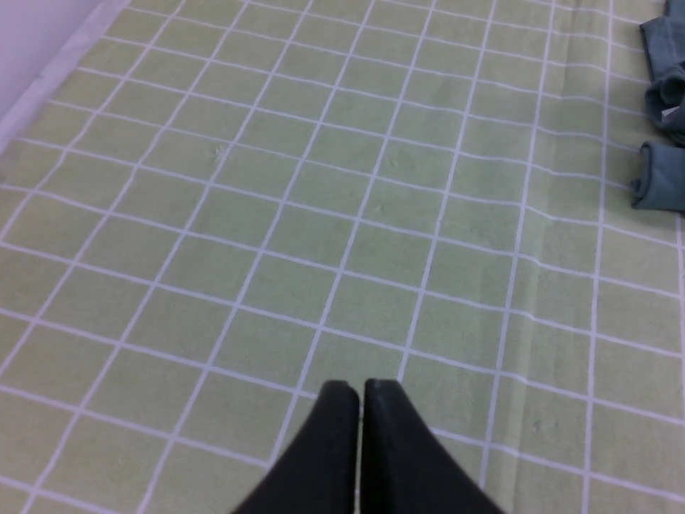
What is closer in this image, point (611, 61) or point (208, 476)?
point (208, 476)

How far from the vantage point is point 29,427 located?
0.301 metres

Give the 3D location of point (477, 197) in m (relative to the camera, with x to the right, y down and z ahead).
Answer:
(0.084, -0.037, 0.400)

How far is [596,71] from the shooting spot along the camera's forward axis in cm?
47.9

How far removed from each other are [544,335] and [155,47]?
1.116 feet

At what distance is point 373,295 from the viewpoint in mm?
354

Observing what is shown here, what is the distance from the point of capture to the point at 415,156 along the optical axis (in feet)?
1.379

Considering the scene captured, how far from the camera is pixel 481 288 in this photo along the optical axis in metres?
0.359

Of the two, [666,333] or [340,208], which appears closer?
[666,333]

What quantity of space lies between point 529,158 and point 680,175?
0.089 meters

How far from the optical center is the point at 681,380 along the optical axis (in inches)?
12.98

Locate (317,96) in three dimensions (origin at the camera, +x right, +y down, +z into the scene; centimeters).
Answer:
(-1.7, -11.3, 45.2)

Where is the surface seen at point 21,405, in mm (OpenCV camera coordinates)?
(-152, 71, 308)

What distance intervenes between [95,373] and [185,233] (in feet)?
0.312

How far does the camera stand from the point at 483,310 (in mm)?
351

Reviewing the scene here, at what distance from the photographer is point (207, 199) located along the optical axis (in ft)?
1.283

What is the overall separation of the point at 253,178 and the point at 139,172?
0.070 meters

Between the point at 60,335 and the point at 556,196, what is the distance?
0.297 m

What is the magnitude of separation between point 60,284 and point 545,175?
0.297m

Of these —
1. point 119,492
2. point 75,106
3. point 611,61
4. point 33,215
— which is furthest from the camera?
point 611,61

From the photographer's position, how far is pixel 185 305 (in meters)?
0.346

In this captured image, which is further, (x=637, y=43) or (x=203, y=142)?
(x=637, y=43)

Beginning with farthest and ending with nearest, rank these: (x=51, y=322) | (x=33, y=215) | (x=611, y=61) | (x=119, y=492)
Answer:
(x=611, y=61), (x=33, y=215), (x=51, y=322), (x=119, y=492)
